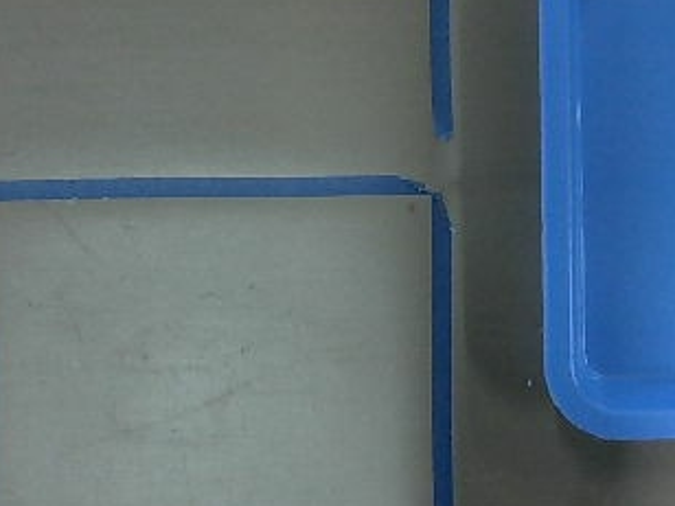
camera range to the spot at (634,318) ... 0.52 m.
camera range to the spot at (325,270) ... 0.52 m.
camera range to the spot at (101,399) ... 0.54 m.
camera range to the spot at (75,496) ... 0.54 m.
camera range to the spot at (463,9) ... 0.50 m.
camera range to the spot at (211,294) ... 0.53 m.
